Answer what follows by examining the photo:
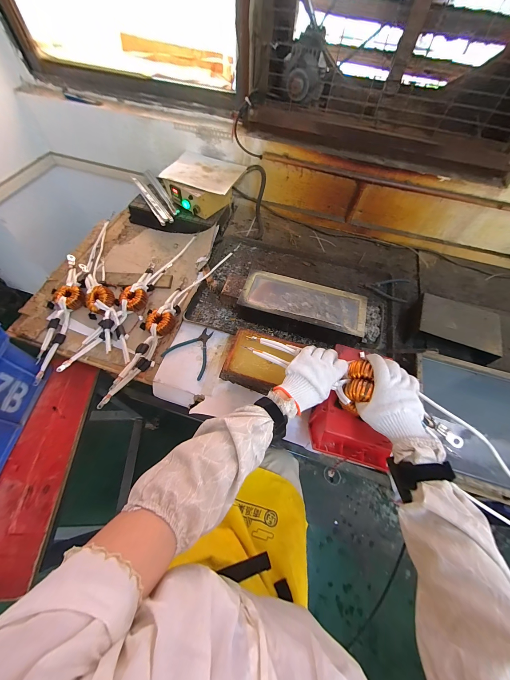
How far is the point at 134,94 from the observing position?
0.95 meters

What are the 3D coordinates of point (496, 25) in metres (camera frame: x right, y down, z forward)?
(0.712, -0.929, 0.731)

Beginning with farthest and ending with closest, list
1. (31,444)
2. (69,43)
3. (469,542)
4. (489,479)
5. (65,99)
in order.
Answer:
(65,99), (69,43), (31,444), (489,479), (469,542)

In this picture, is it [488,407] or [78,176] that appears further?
[78,176]

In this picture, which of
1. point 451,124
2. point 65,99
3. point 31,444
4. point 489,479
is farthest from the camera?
point 65,99

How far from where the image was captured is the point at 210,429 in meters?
0.38

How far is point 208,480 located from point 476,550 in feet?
1.00

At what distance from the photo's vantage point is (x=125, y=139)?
3.334 feet

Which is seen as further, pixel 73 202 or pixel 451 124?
pixel 73 202

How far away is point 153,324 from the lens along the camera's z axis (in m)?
0.70

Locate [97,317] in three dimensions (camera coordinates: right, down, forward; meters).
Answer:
(-0.480, -0.070, 0.755)

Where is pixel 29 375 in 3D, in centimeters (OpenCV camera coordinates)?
(-59.2, 9.3, 65.1)

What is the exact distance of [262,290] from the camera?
2.289 ft

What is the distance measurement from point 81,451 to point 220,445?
4.042 feet

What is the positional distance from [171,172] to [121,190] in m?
0.74

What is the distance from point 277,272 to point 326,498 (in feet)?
3.73

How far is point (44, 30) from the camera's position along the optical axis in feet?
2.85

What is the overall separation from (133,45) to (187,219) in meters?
0.56

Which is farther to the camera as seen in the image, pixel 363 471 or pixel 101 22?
pixel 363 471

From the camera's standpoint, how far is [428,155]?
2.502ft

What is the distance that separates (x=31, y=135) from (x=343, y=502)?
7.453ft

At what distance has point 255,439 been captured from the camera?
36.3 centimetres

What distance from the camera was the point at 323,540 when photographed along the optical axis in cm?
117.7
